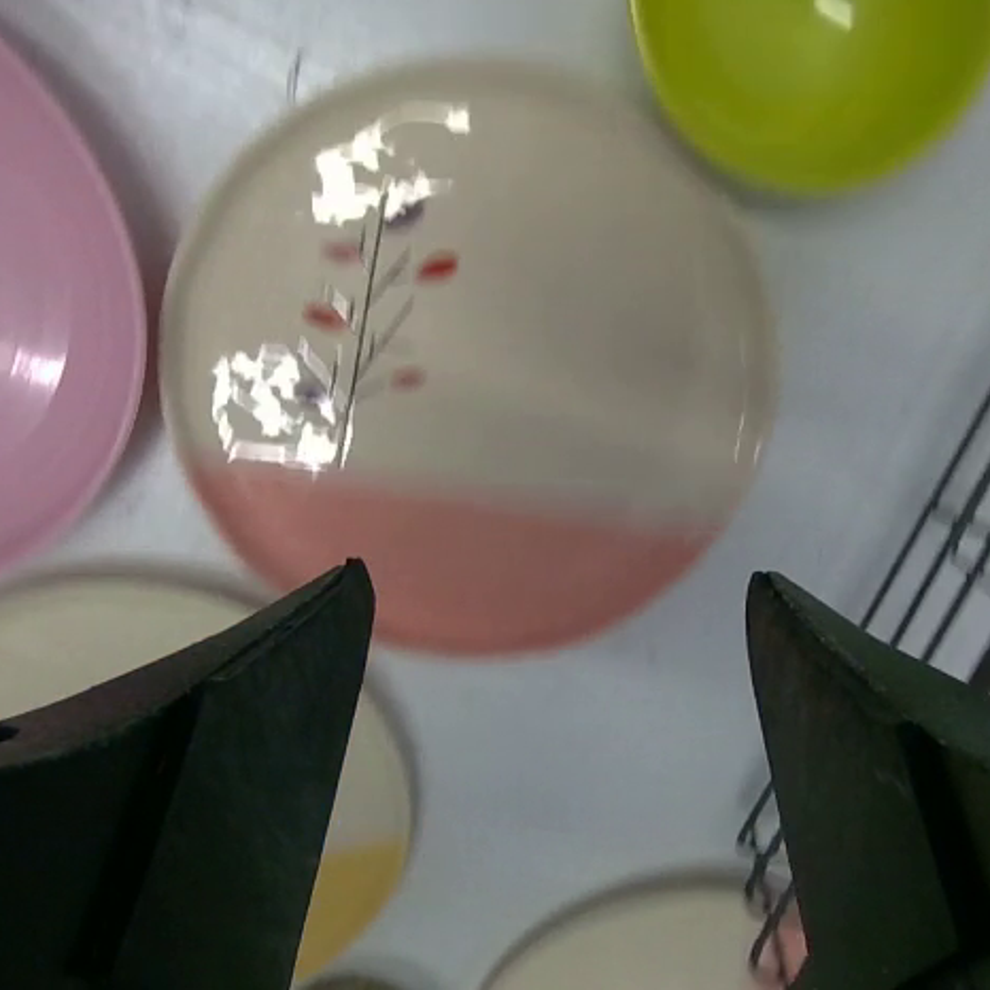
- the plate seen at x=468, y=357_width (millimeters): 206
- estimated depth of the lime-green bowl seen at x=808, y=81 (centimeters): 27.1
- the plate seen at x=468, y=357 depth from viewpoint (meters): 0.289
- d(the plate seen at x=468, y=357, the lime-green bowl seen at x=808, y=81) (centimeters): 14.5
